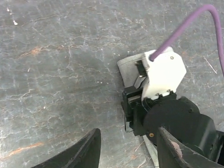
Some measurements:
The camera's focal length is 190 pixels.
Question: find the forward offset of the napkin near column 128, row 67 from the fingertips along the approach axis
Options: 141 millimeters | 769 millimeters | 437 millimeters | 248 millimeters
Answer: 248 millimeters

